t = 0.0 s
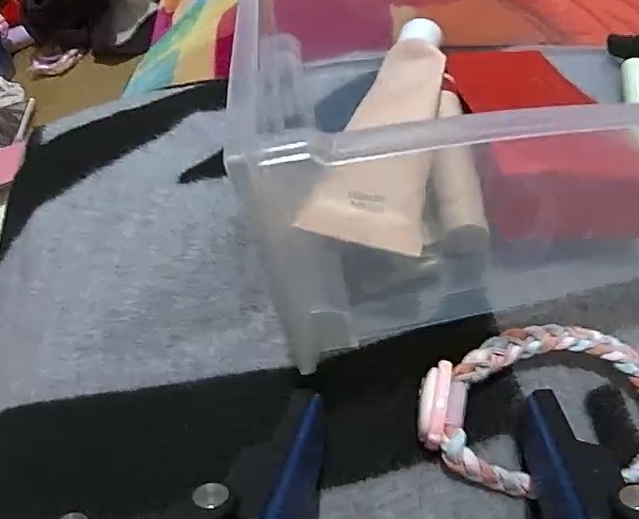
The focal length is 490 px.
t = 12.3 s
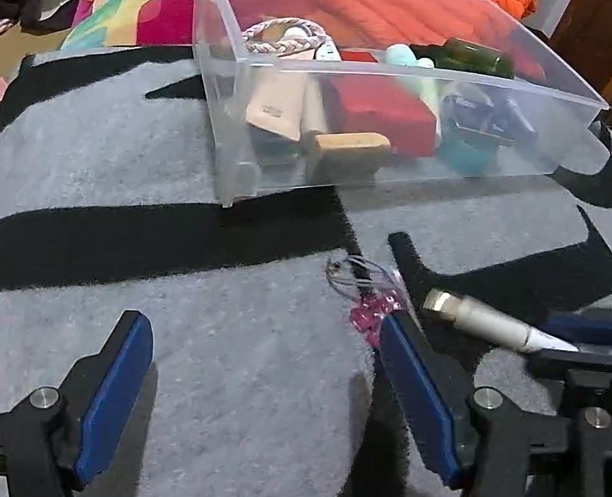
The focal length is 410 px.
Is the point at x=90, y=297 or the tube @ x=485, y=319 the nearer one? point at x=90, y=297
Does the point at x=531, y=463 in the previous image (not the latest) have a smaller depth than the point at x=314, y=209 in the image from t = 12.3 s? Yes.
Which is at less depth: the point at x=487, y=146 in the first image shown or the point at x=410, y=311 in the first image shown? point at x=487, y=146 in the first image shown
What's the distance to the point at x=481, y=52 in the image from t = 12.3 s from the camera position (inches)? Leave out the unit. 10.0
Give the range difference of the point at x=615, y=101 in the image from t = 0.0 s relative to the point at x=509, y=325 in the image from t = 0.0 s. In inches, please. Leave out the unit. 2.4
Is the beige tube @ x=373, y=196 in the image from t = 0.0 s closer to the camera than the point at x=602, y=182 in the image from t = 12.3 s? Yes.
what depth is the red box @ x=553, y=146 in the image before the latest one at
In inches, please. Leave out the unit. 3.2
